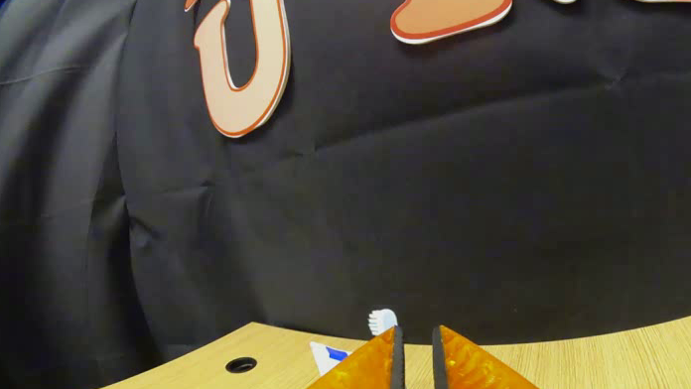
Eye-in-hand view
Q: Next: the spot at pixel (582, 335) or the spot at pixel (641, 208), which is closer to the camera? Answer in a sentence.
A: For the spot at pixel (582, 335) versus the spot at pixel (641, 208), closer to the camera is the spot at pixel (641, 208).
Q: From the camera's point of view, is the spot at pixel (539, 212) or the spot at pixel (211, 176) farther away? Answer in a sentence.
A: Between the spot at pixel (211, 176) and the spot at pixel (539, 212), the more distant from the lens is the spot at pixel (211, 176).
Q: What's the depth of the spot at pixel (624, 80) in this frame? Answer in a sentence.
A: The camera is separated from the spot at pixel (624, 80) by 0.170 meters.
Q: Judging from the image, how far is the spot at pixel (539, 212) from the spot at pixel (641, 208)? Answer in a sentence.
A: Measured point to point, the spot at pixel (539, 212) and the spot at pixel (641, 208) are 0.103 meters apart.
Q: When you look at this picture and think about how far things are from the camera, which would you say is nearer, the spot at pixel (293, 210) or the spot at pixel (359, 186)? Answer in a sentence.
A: Looking at the spot at pixel (293, 210) and the spot at pixel (359, 186), the camera sits closer to the spot at pixel (359, 186).
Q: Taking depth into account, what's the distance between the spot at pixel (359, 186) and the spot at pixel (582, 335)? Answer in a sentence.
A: A straight line from the spot at pixel (359, 186) to the spot at pixel (582, 335) would be 0.330 meters long.
